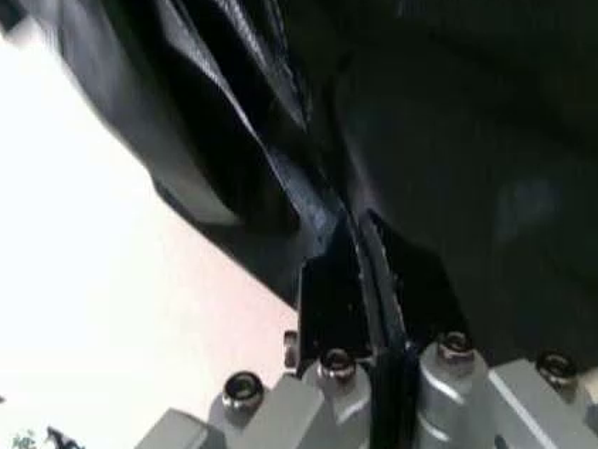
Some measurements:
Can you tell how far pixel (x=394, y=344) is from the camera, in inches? Looks like 3.9 in.
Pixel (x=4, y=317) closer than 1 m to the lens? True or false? true
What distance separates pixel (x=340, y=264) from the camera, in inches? That's 4.9 in.
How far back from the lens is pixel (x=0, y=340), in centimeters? About 48.7 cm.
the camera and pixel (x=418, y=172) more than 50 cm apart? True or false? false
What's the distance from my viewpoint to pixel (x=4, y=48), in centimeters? Estimated at 30.4 cm.
